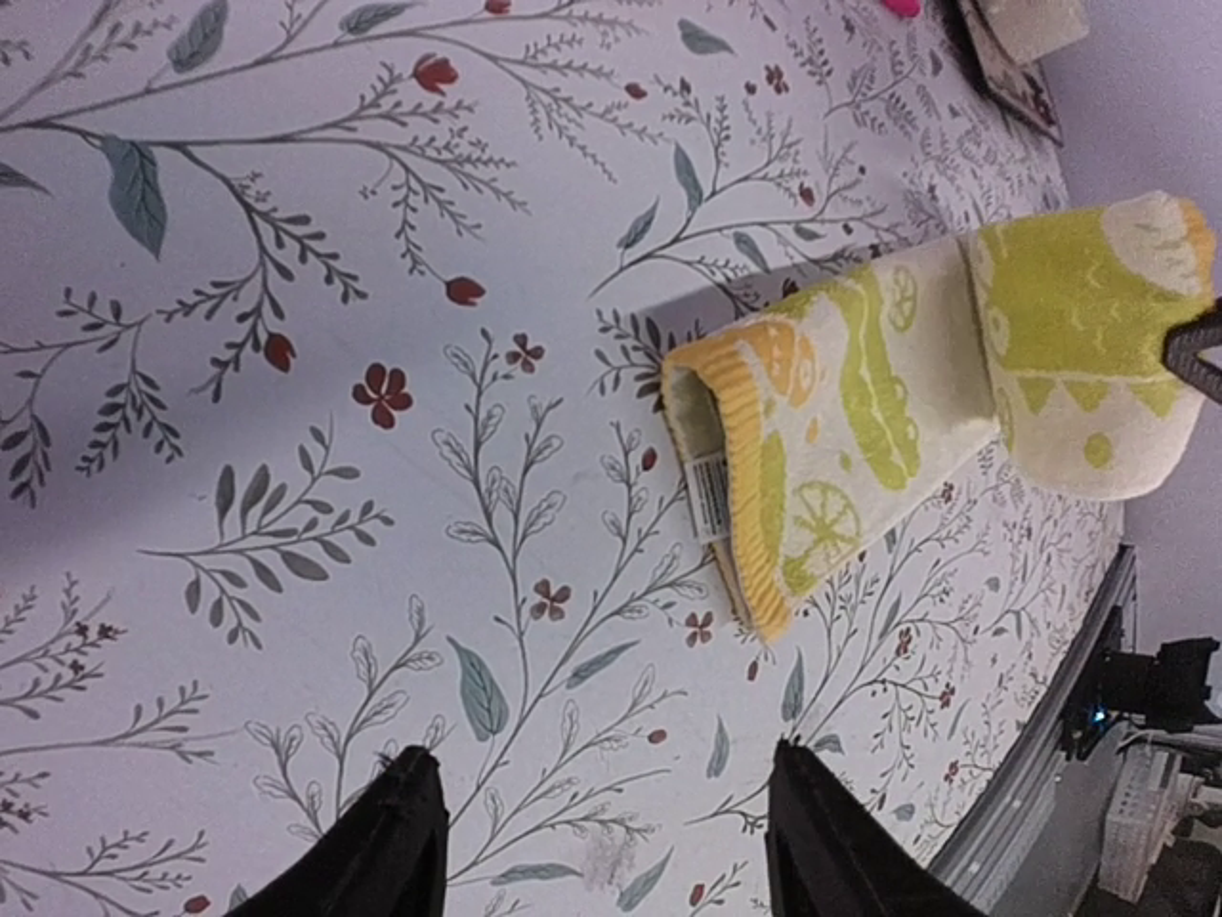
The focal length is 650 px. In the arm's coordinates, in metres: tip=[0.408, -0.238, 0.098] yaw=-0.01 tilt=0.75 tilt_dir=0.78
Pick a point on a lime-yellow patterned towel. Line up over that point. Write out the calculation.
Lime-yellow patterned towel: pixel (821, 415)
Going straight down, the gripper lands at: (423, 650)
Gap right in the picture ≈ 0.150 m
Gap up in the picture ≈ 0.074 m
Picture right, in the arm's axes = (cos(yaw), sin(yaw)) = (cos(-0.01), sin(-0.01)) = (1.000, -0.010)
Picture up, in the arm's axes = (-sin(yaw), cos(yaw)) = (0.010, 1.000)
Move = gap right × picture right + gap up × picture up = 0.150 × (1.000, -0.010) + 0.074 × (0.010, 1.000) = (0.151, 0.072) m
Goal = tip + move = (0.408, -0.238) + (0.151, 0.072) = (0.559, -0.166) m
Length of the move = √(0.151² + 0.072²) = 0.167 m
Lined up before moving (within 0.02 m)? 0.167 ≥ 0.02, so no
